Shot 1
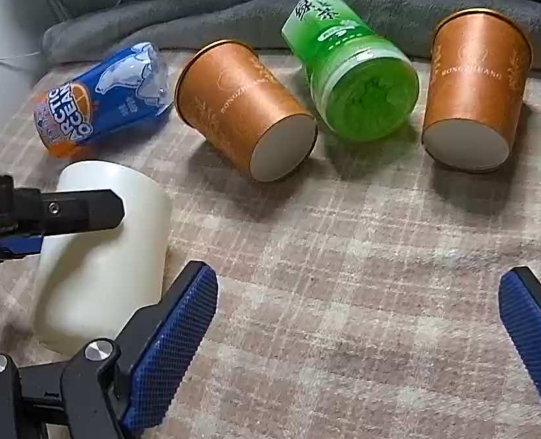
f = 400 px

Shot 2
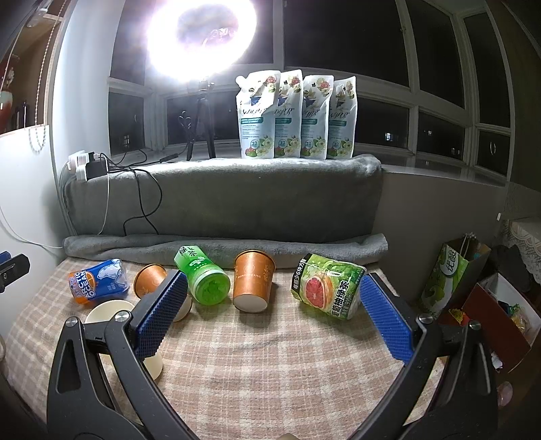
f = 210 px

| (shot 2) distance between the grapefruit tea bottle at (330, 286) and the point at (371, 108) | 118.9 centimeters |
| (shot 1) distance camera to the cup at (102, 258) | 18.2 centimeters |
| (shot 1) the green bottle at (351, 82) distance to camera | 21.4 centimeters |
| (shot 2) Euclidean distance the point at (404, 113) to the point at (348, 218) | 113.4 centimeters |
